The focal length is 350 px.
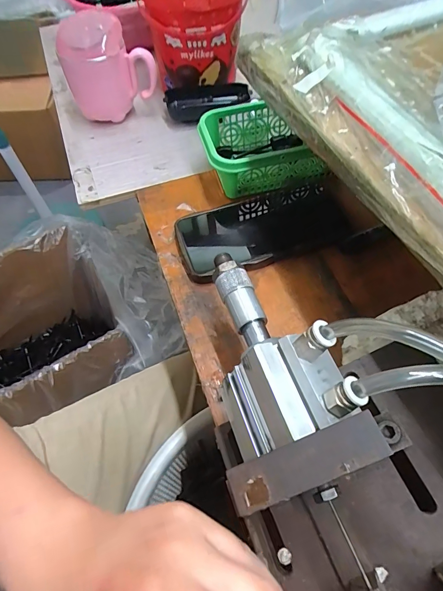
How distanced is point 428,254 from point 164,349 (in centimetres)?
47.3

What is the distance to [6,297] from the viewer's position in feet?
2.446

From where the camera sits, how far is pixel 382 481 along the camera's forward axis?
19.8 centimetres

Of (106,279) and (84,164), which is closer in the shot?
(84,164)

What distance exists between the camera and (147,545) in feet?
0.492

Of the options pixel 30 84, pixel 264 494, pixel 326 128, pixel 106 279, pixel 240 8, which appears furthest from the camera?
pixel 30 84

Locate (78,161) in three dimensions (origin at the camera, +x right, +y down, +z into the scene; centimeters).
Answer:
(-17.2, -16.1, 42.2)

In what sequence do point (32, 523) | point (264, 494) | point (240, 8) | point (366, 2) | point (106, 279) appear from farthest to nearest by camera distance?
point (106, 279)
point (240, 8)
point (366, 2)
point (32, 523)
point (264, 494)

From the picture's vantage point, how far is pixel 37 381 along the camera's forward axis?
54.6 centimetres

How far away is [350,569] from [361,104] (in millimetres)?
264

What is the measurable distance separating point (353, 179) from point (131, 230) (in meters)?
1.173

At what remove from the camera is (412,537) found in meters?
0.183

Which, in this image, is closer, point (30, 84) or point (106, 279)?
point (106, 279)

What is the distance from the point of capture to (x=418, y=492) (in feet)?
0.625

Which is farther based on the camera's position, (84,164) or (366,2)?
(84,164)

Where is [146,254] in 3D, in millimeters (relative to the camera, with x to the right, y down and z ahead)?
(-162, -88, 761)

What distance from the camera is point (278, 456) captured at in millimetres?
157

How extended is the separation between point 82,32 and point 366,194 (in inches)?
14.31

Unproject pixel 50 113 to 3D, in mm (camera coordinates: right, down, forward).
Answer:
(-589, -629, 1211)

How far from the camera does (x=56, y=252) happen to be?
72.0cm

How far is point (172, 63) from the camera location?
0.433 meters

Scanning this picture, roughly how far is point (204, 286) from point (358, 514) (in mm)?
204

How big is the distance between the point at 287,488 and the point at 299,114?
8.90 inches
